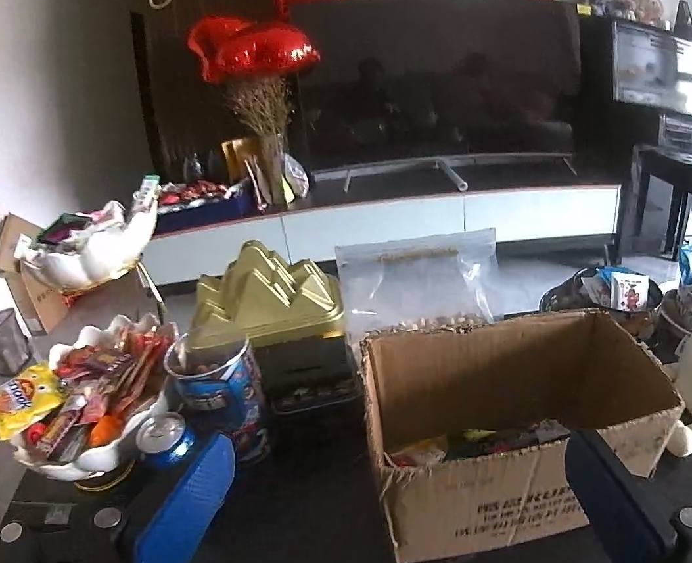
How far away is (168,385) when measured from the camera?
0.39 m

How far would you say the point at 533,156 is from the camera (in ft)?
5.06

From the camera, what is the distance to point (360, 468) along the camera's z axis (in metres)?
0.40

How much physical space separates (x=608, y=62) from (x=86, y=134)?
3192 millimetres

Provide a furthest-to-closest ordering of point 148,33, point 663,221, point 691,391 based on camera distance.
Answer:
point 663,221
point 148,33
point 691,391

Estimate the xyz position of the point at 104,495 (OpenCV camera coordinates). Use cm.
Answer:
(-31.5, 25.4, 39.0)

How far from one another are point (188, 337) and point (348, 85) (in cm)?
128.4

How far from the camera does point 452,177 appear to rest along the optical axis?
144.3 centimetres

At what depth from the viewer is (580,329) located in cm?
33.9

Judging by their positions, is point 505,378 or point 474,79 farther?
point 474,79

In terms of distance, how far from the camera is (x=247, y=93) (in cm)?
135.8

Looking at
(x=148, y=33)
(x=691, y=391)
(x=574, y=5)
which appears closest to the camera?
(x=691, y=391)

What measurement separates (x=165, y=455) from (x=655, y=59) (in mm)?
2015

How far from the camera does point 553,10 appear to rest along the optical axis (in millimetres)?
1213

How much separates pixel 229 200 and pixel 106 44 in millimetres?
2577

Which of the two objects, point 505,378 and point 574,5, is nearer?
point 505,378

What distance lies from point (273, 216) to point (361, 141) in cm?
48.0

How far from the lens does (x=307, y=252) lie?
4.749 feet

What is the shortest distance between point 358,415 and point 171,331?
0.869ft

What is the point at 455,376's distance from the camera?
36.3 cm

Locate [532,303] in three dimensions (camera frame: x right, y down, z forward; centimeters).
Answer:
(63.4, 6.8, 127.2)

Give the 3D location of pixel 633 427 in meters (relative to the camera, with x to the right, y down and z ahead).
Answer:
(0.191, 0.096, 0.206)

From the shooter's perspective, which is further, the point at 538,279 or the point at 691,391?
the point at 538,279
